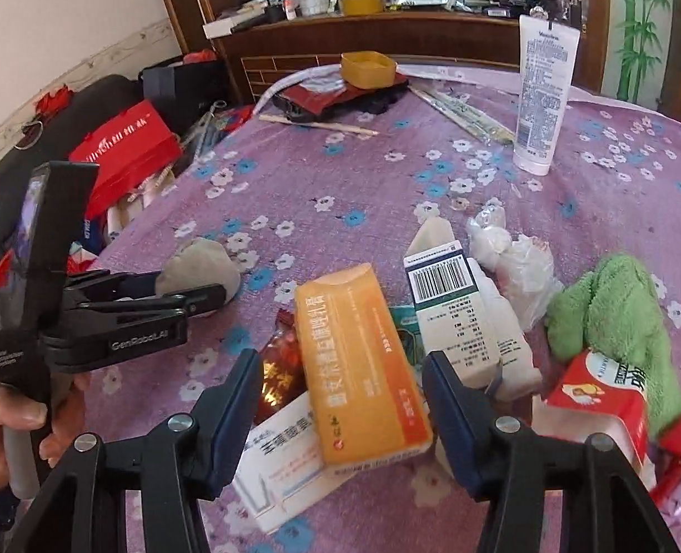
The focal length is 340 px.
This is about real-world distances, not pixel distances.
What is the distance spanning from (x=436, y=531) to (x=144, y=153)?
1.00 m

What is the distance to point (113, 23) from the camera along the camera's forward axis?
37.16 inches

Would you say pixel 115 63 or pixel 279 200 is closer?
pixel 279 200

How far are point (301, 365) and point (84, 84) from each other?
1.61 metres

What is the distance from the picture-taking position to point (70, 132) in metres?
0.87

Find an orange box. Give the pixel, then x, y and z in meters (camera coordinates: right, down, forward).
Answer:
(362, 367), at (0.010, 0.041, 0.149)

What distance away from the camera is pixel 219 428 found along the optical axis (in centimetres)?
7.8

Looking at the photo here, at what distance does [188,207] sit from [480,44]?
2.247 feet

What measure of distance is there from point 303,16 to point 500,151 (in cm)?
80.9

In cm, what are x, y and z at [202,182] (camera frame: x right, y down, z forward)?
(-16.6, -11.2, 37.6)

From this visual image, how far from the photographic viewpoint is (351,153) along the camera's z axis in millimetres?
370

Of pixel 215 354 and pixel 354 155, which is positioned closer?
pixel 215 354

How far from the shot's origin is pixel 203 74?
3.318 feet

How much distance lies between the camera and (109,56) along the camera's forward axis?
101.7cm

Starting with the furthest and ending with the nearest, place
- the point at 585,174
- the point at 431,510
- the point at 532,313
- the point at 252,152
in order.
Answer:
1. the point at 252,152
2. the point at 585,174
3. the point at 532,313
4. the point at 431,510

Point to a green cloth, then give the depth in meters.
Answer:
(620,312), 0.144 meters

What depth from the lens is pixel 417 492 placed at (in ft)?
0.50

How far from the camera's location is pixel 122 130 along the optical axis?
846 mm

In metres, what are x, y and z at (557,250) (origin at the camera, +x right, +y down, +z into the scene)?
(0.177, -0.021, 0.238)
